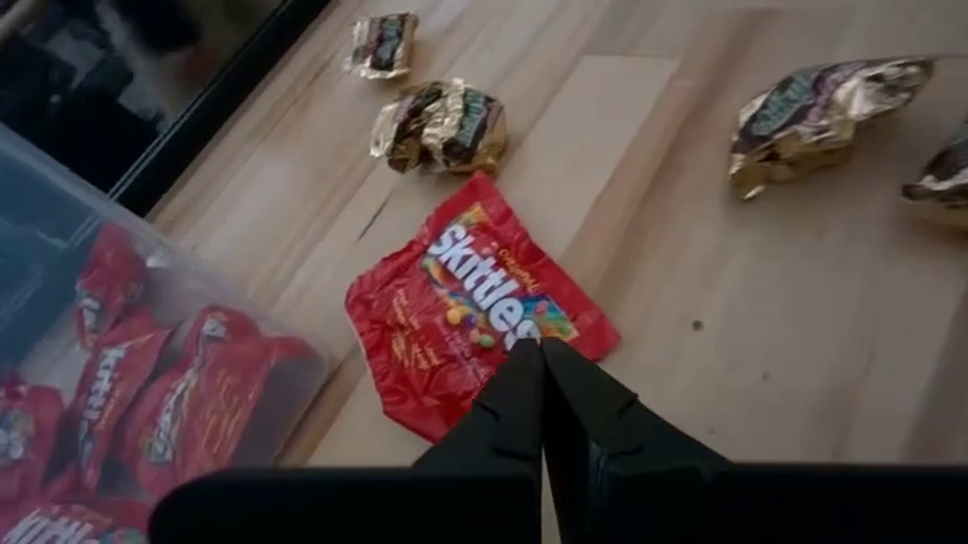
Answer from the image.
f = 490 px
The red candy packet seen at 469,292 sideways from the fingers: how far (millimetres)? 16 millimetres left
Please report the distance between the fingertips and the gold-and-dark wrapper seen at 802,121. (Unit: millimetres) 92 millimetres
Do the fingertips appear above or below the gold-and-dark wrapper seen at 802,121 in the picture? below
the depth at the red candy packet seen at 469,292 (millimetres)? 152 millimetres
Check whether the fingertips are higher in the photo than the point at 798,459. yes
